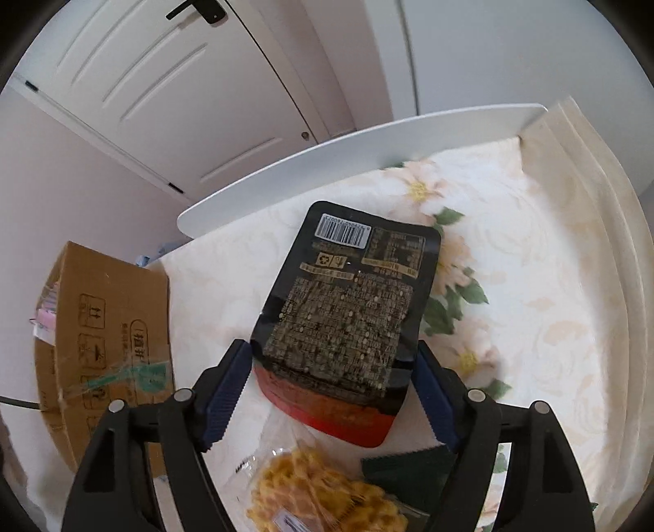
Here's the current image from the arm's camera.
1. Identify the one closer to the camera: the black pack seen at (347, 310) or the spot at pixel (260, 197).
It looks like the black pack seen at (347, 310) is nearer.
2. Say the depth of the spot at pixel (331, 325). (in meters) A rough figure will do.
It's roughly 0.11 m from the lens.
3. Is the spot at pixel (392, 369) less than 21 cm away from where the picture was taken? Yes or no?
yes
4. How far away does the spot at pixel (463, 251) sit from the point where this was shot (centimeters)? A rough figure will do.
It's roughly 12 cm from the lens.
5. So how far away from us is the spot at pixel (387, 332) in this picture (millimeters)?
Roughly 101 mm from the viewpoint.
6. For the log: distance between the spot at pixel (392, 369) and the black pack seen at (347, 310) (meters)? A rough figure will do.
I get 0.03 m.
